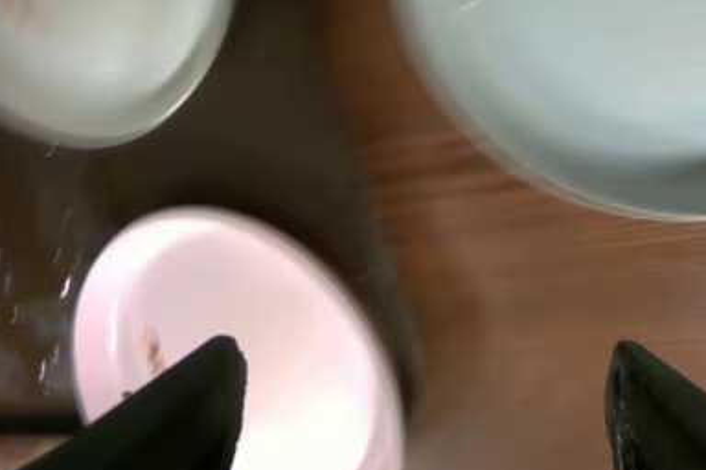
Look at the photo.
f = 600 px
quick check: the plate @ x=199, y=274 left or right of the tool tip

left

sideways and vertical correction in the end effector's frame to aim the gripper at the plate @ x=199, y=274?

11.3 centimeters left / 11.1 centimeters down

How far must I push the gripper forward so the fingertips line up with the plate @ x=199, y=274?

17.5 centimeters

